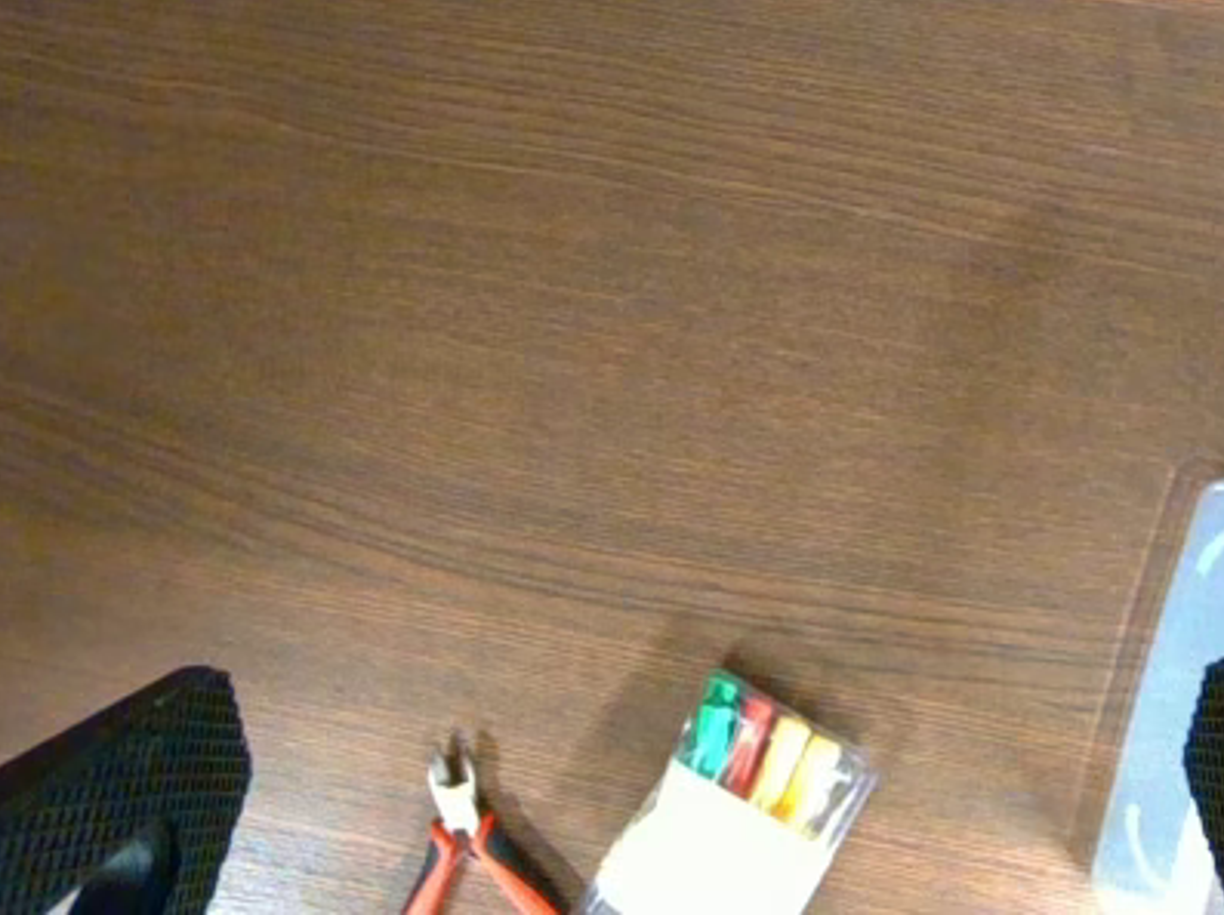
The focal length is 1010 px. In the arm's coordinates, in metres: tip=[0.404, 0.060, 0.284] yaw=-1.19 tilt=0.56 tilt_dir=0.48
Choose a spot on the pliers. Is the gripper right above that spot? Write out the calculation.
Pliers: at (464, 833)
Going straight down, the gripper lands at: (769, 525)
Gap right in the picture ≈ -0.115 m
Gap up in the picture ≈ -0.115 m
Picture right, in the arm's axes = (cos(yaw), sin(yaw)) = (cos(-1.19), sin(-1.19)) = (0.372, -0.928)
Picture up, in the arm's axes = (-sin(yaw), cos(yaw)) = (0.928, 0.372)
Move = gap right * picture right + gap up * picture up = -0.115 * (0.372, -0.928) + (-0.115) * (0.928, 0.372) = (-0.150, 0.064) m
Goal = tip + move = (0.404, 0.060) + (-0.150, 0.064) = (0.254, 0.124) m
Length of the move = sqrt((-0.150)^2 + 0.064^2) = 0.163 m
Lined up (within 0.02 m)? 0.163 >= 0.02, so no
